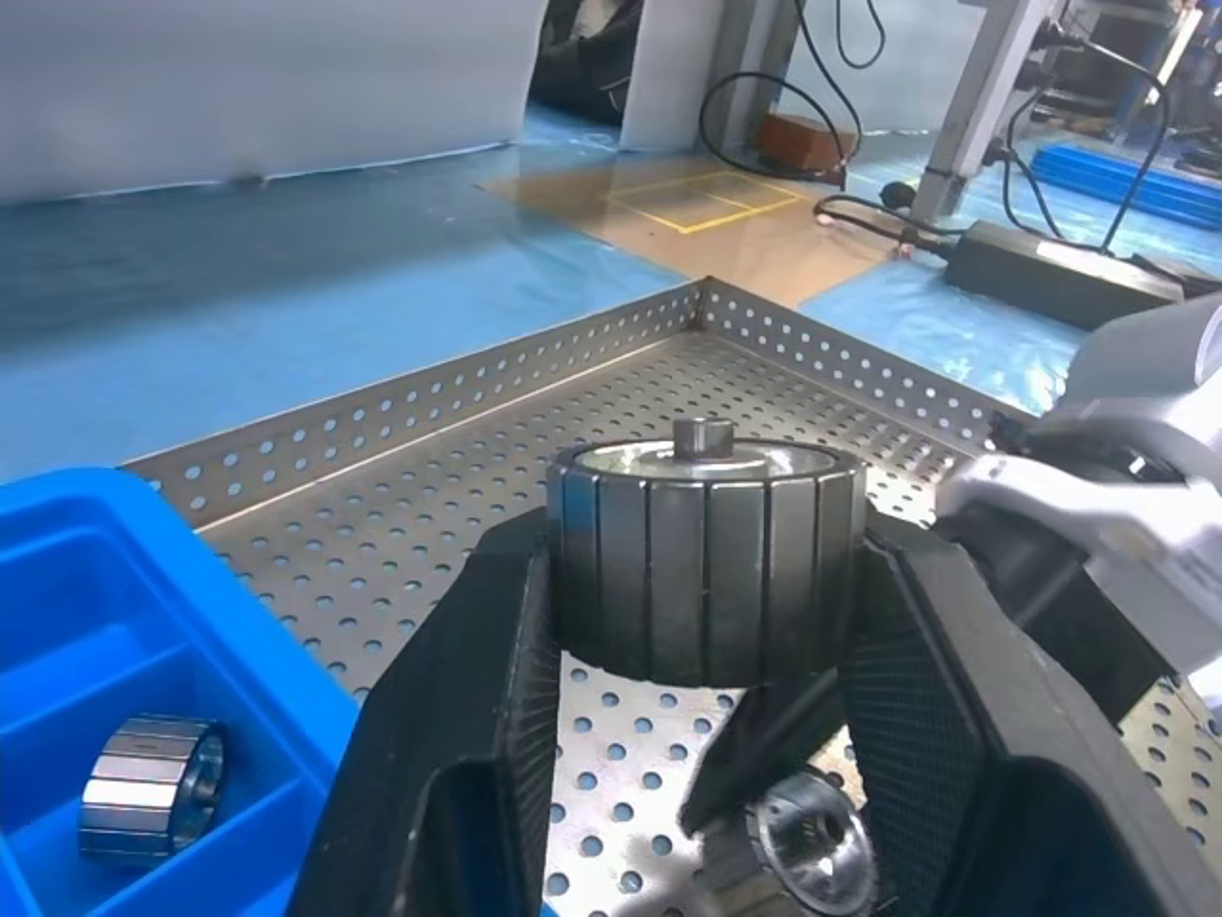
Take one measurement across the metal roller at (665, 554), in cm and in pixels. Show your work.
Actual size ≈ 3.3 cm
Endpoints: (552, 554), (852, 554)
Apparent size = 852 - 552 = 300 px
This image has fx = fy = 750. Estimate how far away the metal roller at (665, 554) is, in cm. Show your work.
Depth = focal length × actual size / apparent size = 750 × 3.3 / 300 = 8.2 cm
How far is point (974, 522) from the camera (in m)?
0.184
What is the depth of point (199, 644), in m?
0.203
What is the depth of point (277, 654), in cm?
18.9
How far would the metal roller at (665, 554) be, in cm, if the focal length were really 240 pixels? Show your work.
Depth = focal length × actual size / apparent size = 240 × 3.3 / 300 = 2.6 cm
